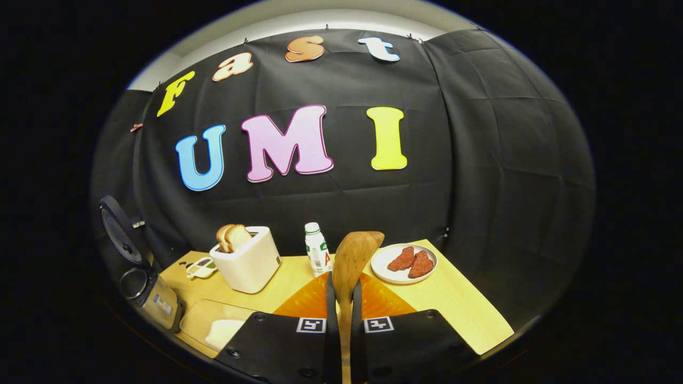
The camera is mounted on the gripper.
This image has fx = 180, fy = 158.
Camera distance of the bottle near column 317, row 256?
Roughly 43.3 cm.
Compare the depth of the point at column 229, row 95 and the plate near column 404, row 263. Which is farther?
The point at column 229, row 95.
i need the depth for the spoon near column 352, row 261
Roughly 11.2 cm.
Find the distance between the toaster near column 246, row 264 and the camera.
Roughly 37.3 cm.
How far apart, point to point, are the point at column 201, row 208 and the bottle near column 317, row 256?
Roughly 64.8 cm.
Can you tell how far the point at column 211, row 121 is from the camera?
Roughly 54.7 cm.
